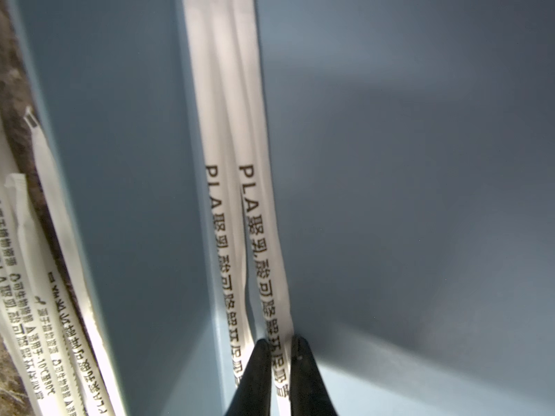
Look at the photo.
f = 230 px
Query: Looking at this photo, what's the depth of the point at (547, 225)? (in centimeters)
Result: Approximately 6.3 cm.
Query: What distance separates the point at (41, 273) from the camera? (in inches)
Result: That's 4.4 in.
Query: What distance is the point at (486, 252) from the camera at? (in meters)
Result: It's 0.069 m away.
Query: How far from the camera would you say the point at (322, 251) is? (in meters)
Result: Close to 0.081 m.
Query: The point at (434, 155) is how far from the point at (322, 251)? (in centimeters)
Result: My estimate is 4.3 cm.
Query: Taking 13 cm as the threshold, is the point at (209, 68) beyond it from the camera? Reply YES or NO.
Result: NO.
